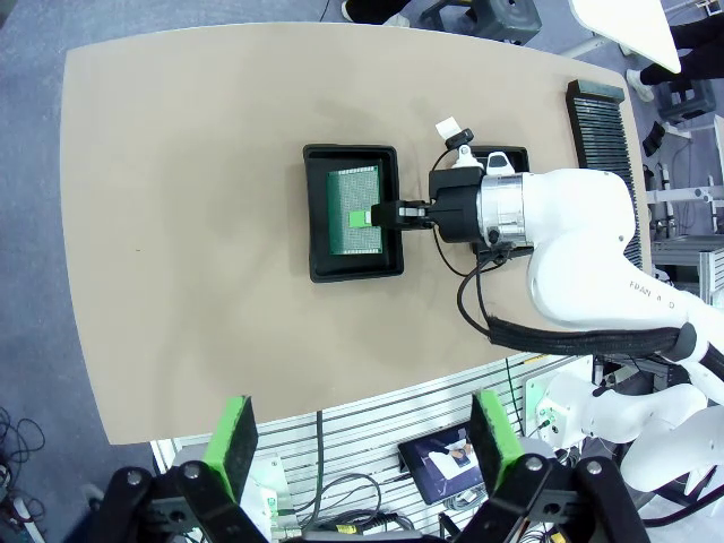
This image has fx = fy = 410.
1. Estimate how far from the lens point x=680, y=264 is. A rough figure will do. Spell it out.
one hundred fifty-three centimetres
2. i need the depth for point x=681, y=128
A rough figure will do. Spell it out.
two hundred twenty-six centimetres
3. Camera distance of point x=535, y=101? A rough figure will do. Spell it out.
sixty-nine centimetres
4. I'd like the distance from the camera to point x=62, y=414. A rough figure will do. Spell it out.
one hundred seventeen centimetres
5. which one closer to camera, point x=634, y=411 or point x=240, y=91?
point x=240, y=91
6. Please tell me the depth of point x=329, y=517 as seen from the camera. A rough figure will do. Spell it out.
seventy-six centimetres
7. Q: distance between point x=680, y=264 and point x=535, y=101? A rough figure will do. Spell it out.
one hundred forty-nine centimetres
